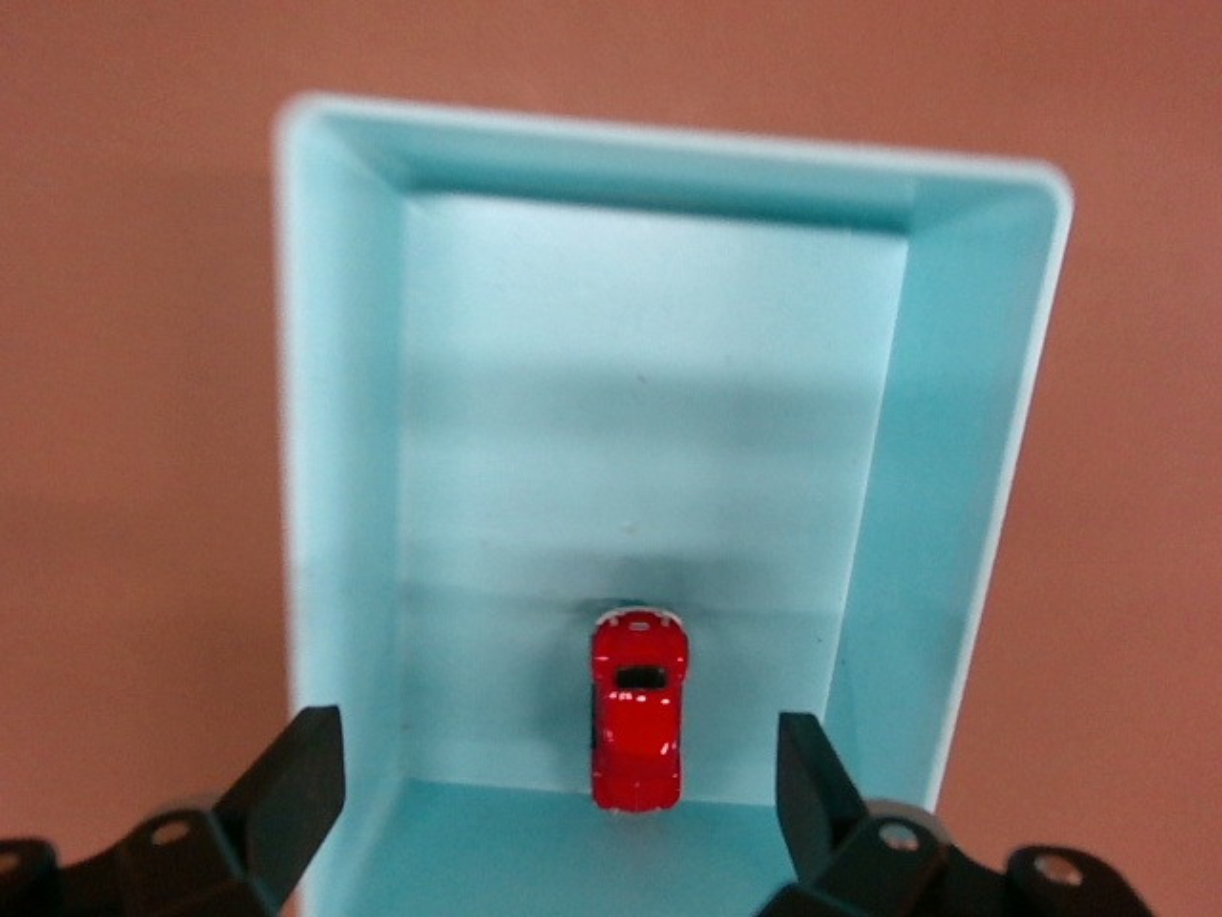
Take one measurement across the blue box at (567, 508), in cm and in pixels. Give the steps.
True size ≈ 23.9 cm
Opposite edges: (289, 508), (1003, 508)
Size in the image = 1003 - 289 = 714 px
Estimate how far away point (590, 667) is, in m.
0.37
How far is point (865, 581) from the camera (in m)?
0.34
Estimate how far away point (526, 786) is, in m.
0.39
